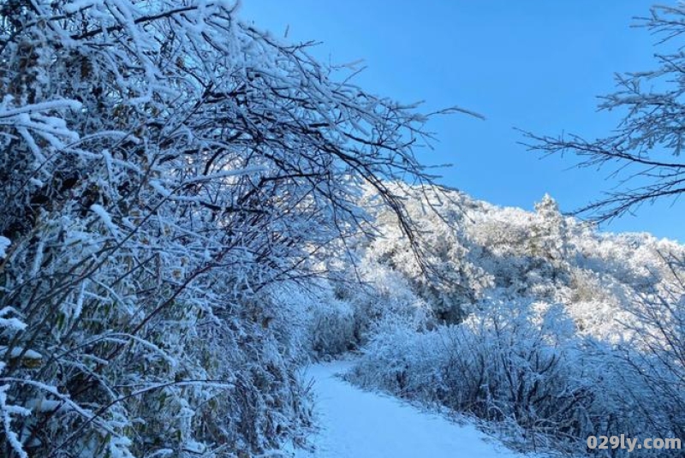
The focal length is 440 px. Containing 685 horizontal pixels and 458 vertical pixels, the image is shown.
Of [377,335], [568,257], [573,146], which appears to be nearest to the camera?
[573,146]

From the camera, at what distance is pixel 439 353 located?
32.0ft

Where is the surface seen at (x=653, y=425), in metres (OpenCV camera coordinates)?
(3.71, 2.35, 5.23)

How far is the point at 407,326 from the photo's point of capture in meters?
14.7

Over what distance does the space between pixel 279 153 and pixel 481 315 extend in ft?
28.2

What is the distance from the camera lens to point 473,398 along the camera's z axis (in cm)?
791

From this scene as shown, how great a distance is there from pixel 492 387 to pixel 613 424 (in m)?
1.92

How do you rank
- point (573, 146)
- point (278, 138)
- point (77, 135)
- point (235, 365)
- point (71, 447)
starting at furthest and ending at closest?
point (573, 146) > point (235, 365) > point (278, 138) > point (71, 447) > point (77, 135)

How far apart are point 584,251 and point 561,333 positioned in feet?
104

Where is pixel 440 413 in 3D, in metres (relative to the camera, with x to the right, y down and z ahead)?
(1.58, 2.98, 7.08)

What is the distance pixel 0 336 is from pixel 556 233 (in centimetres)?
3220

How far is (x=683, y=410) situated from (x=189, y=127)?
601 centimetres

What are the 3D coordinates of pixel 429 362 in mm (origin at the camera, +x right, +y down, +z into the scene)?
(1988, 3056, 10047)

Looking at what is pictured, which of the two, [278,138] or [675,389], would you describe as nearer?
[278,138]

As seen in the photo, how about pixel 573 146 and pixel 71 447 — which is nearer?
pixel 71 447

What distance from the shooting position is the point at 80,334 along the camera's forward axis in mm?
1678

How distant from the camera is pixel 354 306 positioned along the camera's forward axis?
2073cm

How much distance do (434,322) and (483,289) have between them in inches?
174

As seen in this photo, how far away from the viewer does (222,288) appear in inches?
151

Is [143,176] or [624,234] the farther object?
[624,234]

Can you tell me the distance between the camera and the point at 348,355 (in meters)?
19.0

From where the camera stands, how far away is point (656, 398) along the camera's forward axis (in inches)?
213

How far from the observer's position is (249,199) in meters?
3.88
